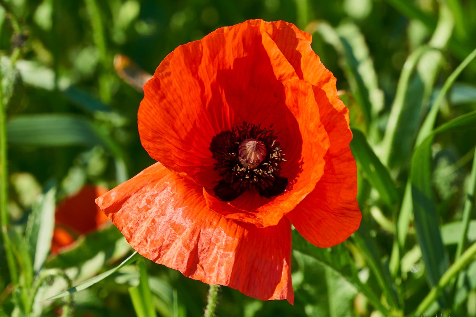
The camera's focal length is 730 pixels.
I'm checking: the dark purple flower center further than 40cm from the camera? No.
What depth would a depth sensor at the camera report for the green grass blade at pixel (427,213) (cm)? Tell me briefly. Close to 22.9cm.
Tell me the distance from the viewpoint to the orange poppy petal at pixel (199,235). Give it in cm. Tell me briefly. 19.0cm from the camera.
Which is the more distant of the broad green leaf at pixel (356,65) and point (276,179)? Answer in a sentence. My answer is the broad green leaf at pixel (356,65).
depth from camera for point (97,163)
Give it in cm. Answer in a sentence. Its depth is about 33.0cm.
What distance separates point (273,8) from the camera (cm)? Answer in a sentence. It's about 37.8cm away.
Estimate depth: point (330,208). Give it in cm. Tell me briefly. 19.0cm, roughly.
